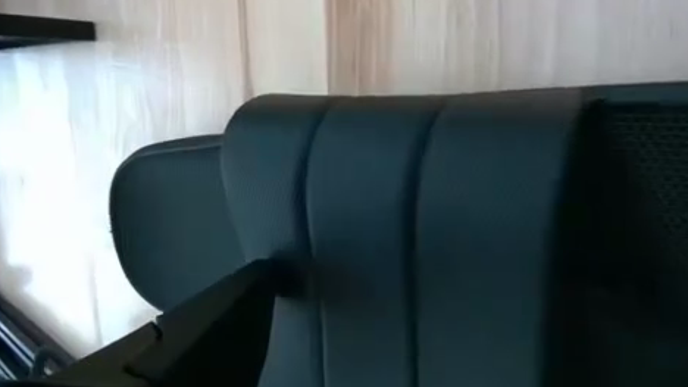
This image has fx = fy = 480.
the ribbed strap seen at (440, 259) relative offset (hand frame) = 7 mm right; 10 mm up; 13 mm back.
